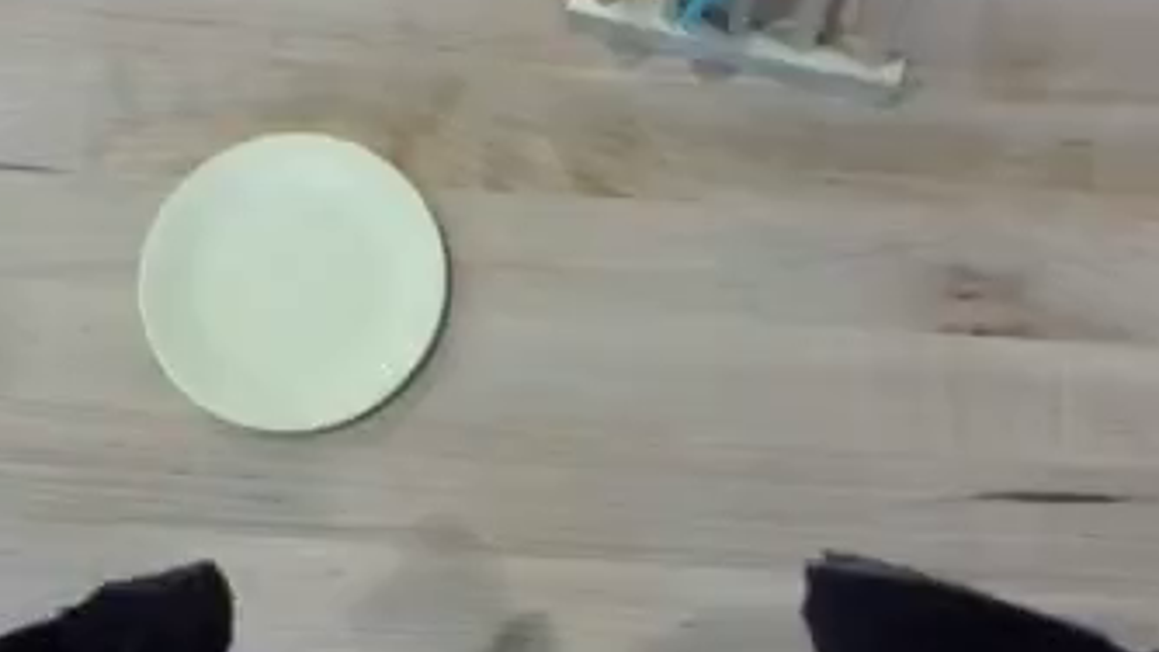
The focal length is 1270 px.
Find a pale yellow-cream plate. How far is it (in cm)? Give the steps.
Position in the image: (296, 251)
Edge pixels: (140, 282), (445, 282)
Size in the image = 445 − 140 = 305 px
True size ≈ 11.6 cm
Distance from the camera = focal length × true size / size in the image = 1270 × 11.6 / 305 = 48.3 cm
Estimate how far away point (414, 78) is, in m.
0.487
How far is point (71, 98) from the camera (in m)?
0.492
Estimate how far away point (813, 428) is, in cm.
46.0
